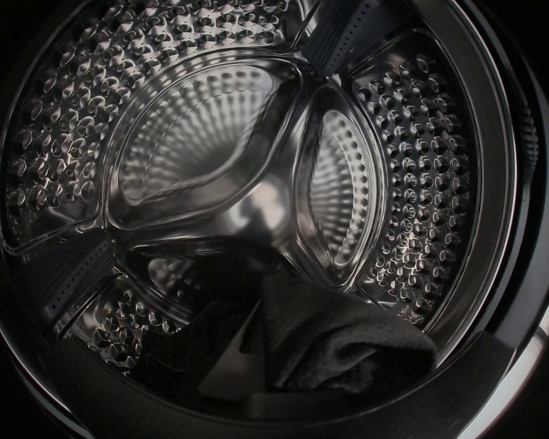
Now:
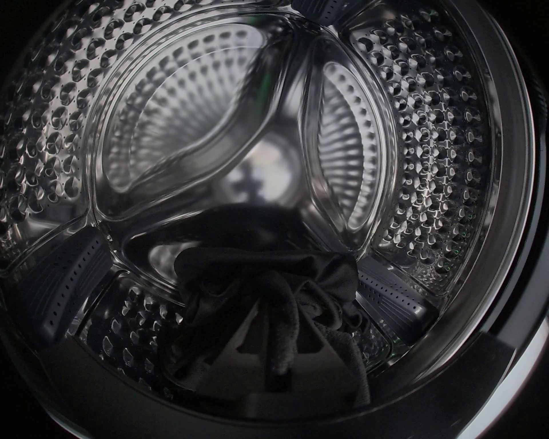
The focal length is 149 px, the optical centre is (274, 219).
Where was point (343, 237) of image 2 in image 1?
[328, 272]
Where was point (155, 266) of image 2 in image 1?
[151, 276]
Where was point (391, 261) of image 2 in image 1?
[372, 299]
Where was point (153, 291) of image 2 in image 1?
[146, 298]
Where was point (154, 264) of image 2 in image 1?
[151, 274]
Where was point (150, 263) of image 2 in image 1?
[147, 272]
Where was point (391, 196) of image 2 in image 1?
[378, 236]
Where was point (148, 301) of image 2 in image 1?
[139, 306]
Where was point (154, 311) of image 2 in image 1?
[143, 316]
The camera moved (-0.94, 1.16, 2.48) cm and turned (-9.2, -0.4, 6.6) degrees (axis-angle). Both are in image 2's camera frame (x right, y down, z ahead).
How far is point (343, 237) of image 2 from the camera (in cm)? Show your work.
Same point in image 1: (328, 272)
Lens distortion: small
Corrected for the turn = (328, 272) rotated by (9.2, 0.4, -6.6) degrees = (331, 240)
Disparity in x = 331 - 343 = -12 px
Pixels from centre = 331 - 274 = 57 px
Depth = (focal length · move right - pixels from centre · move ahead) / disparity = (149 · (-0.94) - 57 · 2.48) / (-12) = (-140.06 - 141.36) / (-12) = -281.42 / (-12) = 23.5 cm
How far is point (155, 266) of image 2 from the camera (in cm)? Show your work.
Same point in image 1: (151, 276)
Lens distortion: too large to triangulate
Depth by eye ≈ 18.4 cm
